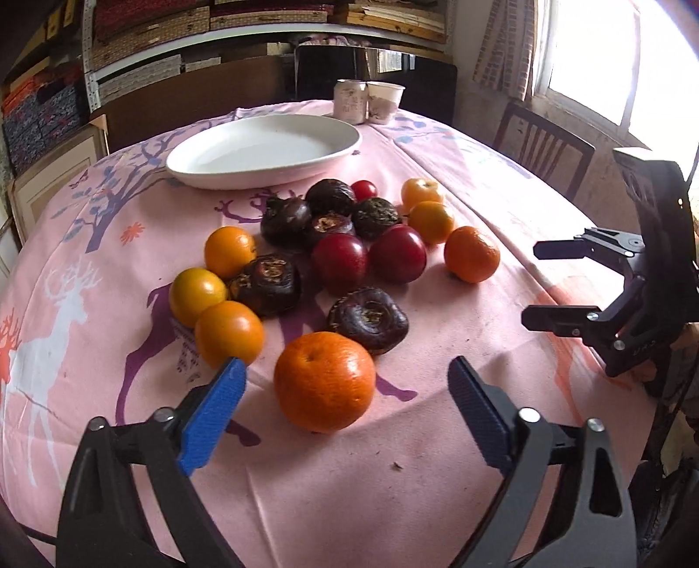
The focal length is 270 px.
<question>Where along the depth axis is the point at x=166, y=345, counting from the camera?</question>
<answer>142 millimetres.</answer>
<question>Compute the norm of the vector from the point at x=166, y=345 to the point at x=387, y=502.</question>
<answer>156 millimetres.</answer>
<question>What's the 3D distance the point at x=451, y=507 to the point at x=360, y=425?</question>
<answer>66 millimetres.</answer>
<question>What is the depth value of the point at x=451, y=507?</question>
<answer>90 millimetres.</answer>
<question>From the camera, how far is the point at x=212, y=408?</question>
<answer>76 millimetres.</answer>
